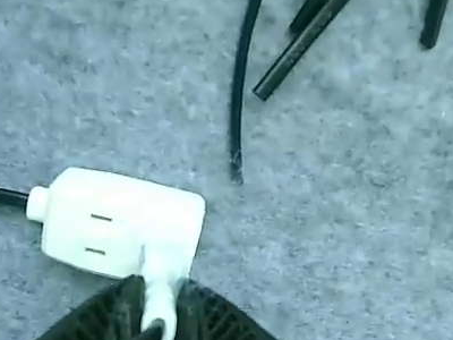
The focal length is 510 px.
At what distance from the camera does the white socket appear? Report lengths in mm.
=> 162
Could you tell me how long the white socket is in the real world? Report lengths in mm.
=> 58
Can the hand, opened 64 mm, get around the white socket? (yes/no)
=> yes
